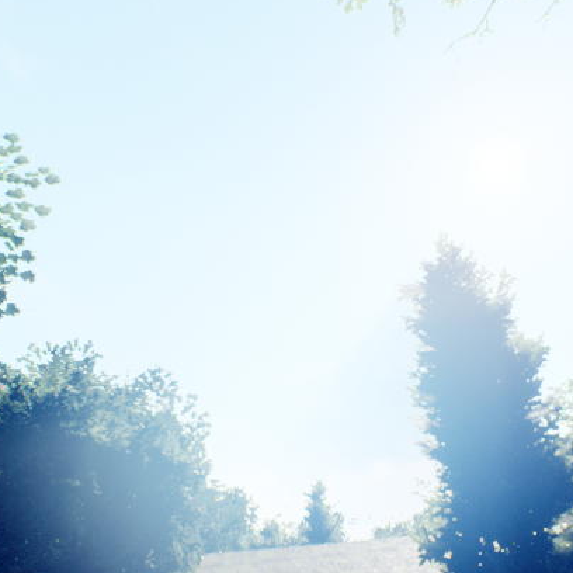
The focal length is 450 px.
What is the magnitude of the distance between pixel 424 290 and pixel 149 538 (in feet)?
105

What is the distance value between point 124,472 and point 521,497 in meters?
27.6

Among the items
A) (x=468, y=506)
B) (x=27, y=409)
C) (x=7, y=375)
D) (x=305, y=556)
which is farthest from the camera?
(x=7, y=375)

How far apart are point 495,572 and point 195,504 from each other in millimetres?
25464

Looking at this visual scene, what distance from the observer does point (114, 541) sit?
34680mm

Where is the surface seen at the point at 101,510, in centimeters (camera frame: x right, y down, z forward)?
(-1237, 1531, 2932)

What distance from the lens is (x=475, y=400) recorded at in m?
18.4

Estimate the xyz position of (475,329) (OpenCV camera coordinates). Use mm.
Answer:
(8897, 2142, 20336)

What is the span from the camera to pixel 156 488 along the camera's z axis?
34.6m

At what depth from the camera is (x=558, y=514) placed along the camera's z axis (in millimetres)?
16441

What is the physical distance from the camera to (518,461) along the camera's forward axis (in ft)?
51.7

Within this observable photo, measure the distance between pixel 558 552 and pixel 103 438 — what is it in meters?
26.9

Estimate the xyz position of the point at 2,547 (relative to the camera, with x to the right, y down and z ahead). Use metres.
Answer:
(-21.11, 19.67, 32.54)

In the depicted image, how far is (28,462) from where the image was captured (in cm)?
2849

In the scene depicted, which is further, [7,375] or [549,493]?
[7,375]

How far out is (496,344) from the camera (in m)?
19.3

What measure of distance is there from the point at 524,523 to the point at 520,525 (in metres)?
0.20

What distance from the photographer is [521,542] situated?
15.6 m

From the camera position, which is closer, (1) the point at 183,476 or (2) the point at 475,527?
(2) the point at 475,527

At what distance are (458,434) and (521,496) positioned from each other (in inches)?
134

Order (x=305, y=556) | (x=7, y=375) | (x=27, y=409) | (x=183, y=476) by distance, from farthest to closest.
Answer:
(x=7, y=375) > (x=183, y=476) > (x=27, y=409) > (x=305, y=556)

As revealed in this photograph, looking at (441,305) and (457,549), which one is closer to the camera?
(457,549)

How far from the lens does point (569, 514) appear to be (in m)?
17.5
